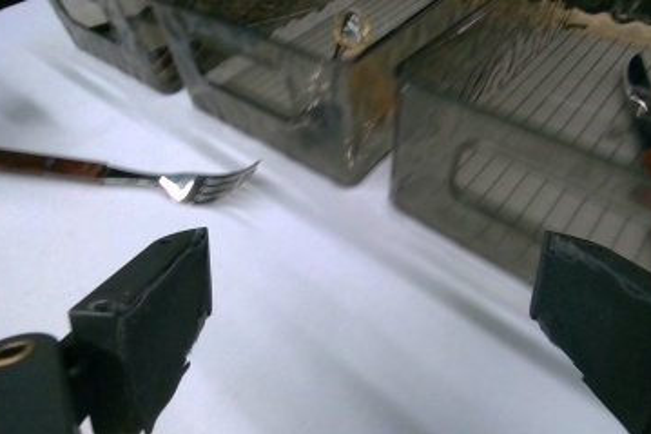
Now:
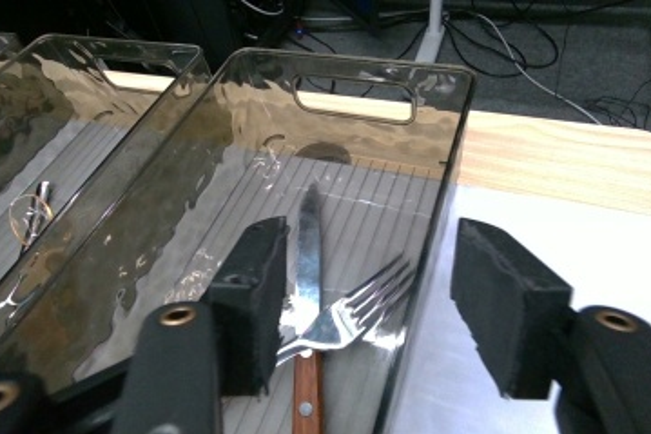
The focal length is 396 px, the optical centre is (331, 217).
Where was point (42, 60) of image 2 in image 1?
out of view
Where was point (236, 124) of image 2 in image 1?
out of view
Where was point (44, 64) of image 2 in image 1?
out of view
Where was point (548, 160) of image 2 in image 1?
out of view
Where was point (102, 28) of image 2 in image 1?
out of view
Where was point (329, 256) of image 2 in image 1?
out of view
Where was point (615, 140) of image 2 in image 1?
out of view
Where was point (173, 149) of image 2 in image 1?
out of view
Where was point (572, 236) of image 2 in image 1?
out of view
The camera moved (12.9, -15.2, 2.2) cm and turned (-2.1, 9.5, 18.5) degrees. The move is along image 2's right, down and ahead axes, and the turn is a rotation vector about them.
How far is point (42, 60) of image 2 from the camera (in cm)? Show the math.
Match in image 1: out of view, so can't triangulate
Depth ≈ 31.1 cm
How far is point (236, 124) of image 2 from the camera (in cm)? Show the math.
Match in image 1: out of view, so can't triangulate
Depth ≈ 27.3 cm
